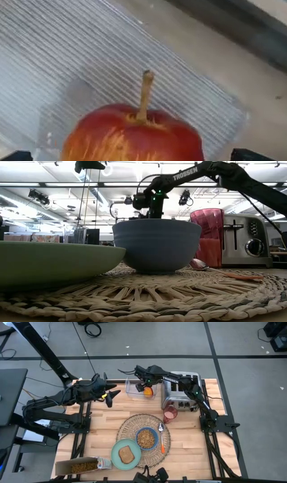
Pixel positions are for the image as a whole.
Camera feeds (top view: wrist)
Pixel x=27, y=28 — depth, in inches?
7.6 inches
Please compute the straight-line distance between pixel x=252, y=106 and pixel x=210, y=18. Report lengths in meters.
0.068 meters
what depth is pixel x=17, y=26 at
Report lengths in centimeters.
19.3 centimeters
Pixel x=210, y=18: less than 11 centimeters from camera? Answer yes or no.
No
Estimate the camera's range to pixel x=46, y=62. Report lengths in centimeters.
19.5 centimeters
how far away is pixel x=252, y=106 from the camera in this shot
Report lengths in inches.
8.4 inches
